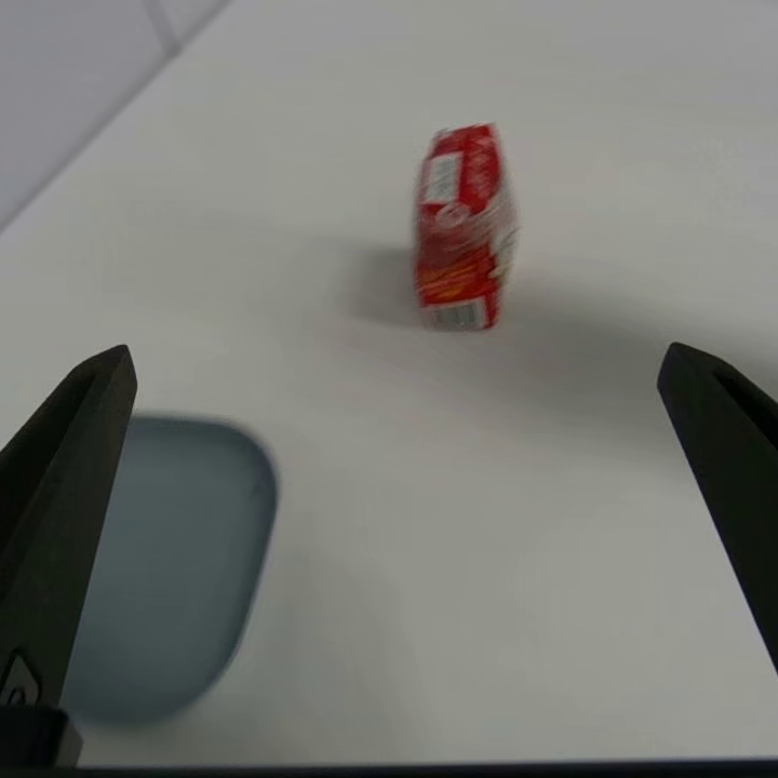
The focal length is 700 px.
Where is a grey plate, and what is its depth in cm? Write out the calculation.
Position in the image: (192, 504)
Endpoints: (139, 723), (213, 423)
Apparent span = sqrt((213 - 139)^2 + (723 - 423)^2) = 309 px
True span ≈ 13.8 cm
Depth = focal length * true span / apparent span = 700 * 13.8 / 309 = 31.3 cm
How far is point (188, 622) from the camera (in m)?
0.29
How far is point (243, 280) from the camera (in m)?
0.40
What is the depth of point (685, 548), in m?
0.27
